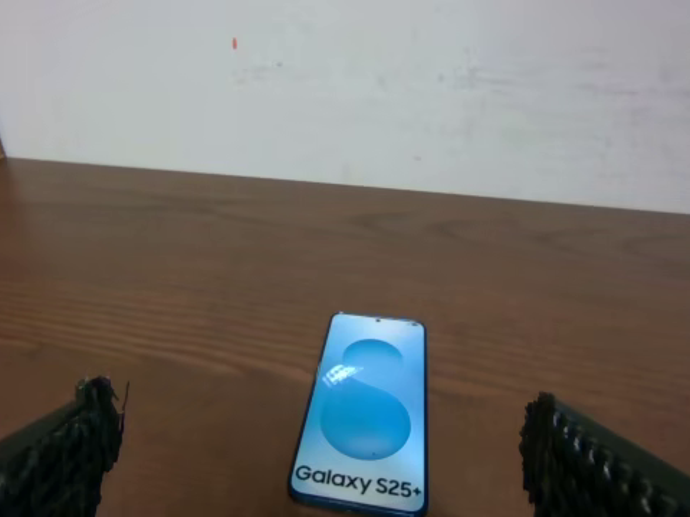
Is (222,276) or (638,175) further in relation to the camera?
(638,175)

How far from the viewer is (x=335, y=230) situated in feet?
1.665

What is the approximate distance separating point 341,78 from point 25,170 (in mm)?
439

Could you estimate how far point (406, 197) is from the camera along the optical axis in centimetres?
59.0

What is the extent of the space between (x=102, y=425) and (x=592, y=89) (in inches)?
23.30

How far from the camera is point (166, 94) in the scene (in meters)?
0.573

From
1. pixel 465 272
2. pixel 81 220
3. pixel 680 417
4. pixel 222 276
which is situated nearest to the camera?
pixel 680 417

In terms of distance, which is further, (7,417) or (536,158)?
(536,158)

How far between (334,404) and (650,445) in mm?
195

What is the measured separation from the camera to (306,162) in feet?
1.983

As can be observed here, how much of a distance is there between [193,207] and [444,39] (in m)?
0.338

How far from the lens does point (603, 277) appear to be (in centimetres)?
45.6

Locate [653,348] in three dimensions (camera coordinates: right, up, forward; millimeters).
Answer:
(239, -70, 371)

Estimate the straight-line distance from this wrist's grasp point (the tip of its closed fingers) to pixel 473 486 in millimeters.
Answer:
205

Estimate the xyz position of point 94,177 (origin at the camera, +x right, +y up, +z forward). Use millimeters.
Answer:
(-330, 107, 596)

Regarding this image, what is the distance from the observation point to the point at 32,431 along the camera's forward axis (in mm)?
75

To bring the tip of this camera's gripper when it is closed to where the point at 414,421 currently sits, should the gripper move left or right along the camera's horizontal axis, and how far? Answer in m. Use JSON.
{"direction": "right", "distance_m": 0.048}

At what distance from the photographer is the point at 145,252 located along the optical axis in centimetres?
44.7

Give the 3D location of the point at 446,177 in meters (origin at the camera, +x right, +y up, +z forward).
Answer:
(0.127, 0.103, 0.598)

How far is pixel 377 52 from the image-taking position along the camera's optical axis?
528 millimetres

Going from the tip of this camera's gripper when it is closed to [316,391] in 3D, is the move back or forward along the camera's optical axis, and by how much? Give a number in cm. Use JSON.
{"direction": "forward", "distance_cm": 20.7}

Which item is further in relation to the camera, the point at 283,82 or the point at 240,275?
the point at 283,82

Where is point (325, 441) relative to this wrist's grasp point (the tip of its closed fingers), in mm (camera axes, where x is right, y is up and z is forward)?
(-6, -72, 174)

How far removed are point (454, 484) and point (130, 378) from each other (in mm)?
217

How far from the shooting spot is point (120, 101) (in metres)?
0.582

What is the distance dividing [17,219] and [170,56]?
0.255 meters

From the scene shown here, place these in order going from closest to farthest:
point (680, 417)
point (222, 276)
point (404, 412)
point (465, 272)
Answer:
point (404, 412), point (680, 417), point (222, 276), point (465, 272)
